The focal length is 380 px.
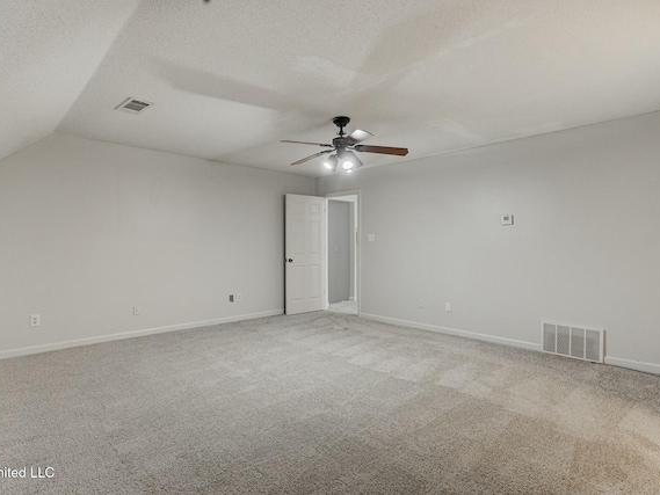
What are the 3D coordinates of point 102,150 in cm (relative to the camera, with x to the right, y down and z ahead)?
(-283, -121, 465)

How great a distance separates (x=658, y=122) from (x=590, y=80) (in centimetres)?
132

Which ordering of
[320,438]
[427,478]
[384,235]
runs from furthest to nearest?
[384,235]
[320,438]
[427,478]

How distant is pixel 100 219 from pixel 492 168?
16.3 feet

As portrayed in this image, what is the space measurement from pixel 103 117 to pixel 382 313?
14.9 ft

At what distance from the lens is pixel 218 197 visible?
579 cm

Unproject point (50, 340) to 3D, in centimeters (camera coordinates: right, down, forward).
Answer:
(-321, 107, 428)

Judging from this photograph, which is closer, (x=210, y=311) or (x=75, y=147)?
(x=75, y=147)

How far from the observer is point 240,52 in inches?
98.1

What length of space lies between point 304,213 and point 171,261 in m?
2.46

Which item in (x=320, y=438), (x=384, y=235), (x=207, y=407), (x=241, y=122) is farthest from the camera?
(x=384, y=235)

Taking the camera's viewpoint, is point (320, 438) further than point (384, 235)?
No

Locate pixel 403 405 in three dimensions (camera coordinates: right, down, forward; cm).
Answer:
(57, 122, 294)

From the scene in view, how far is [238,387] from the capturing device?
324 cm

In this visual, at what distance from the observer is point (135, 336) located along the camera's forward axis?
16.1 ft

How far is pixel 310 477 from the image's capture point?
6.66ft

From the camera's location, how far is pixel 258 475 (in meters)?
2.04

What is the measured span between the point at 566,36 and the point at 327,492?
2960 mm

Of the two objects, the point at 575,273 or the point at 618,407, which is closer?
the point at 618,407

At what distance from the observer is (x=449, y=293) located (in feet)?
17.2

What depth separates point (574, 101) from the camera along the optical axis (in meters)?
3.40

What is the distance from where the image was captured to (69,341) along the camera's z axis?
440 cm

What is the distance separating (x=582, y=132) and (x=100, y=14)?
447 cm
